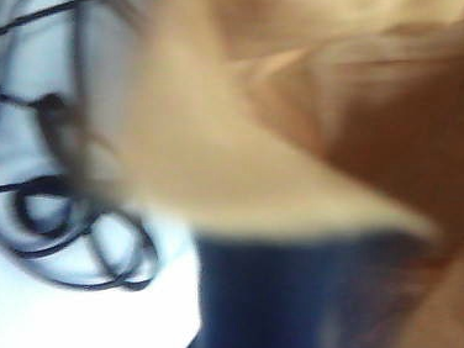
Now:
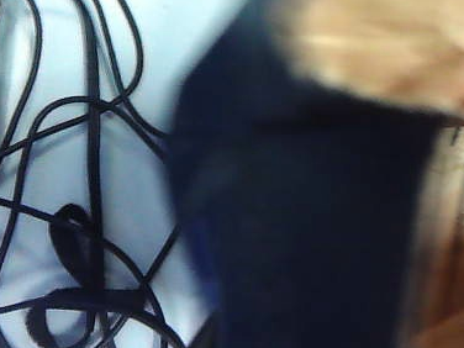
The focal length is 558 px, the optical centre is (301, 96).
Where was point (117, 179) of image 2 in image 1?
[102, 71]
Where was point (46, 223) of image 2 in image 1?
[29, 111]
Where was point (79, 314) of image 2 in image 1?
[61, 202]
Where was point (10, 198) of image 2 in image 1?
out of view
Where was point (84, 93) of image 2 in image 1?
out of view
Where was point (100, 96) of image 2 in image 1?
out of view
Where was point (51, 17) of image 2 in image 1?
out of view
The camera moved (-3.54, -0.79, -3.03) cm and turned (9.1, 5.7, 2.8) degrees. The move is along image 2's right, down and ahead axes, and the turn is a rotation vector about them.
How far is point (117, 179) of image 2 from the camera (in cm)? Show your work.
Same point in image 1: (102, 71)
Lens distortion: small
Without the rotation = (102, 71) rotated by (-9.1, -5.7, -2.8) degrees = (36, 172)
Parallax in x = 36 - 117 = -81 px
Pixels from centre = 36 - 301 = -265 px
Depth = (focal length * move right - pixels from centre * move ahead) / parallax = (558 * (-3.54) - (-265) * (-3.03)) / (-81) = (-1975.32 - 802.95) / (-81) = -2778.27 / (-81) = 34.3 cm
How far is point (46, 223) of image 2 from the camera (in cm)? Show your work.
Same point in image 1: (29, 111)
Lens distortion: small
Without the rotation = (29, 111) rotated by (-9.1, -5.7, -2.8) degrees = (-46, 220)
Parallax in x = -46 - 46 = -92 px
Pixels from centre = -46 - 301 = -347 px
Depth = (focal length * move right - pixels from centre * move ahead) / parallax = (558 * (-3.54) - (-347) * (-3.03)) / (-92) = (-1975.32 - 1051.41) / (-92) = -3026.73 / (-92) = 32.9 cm
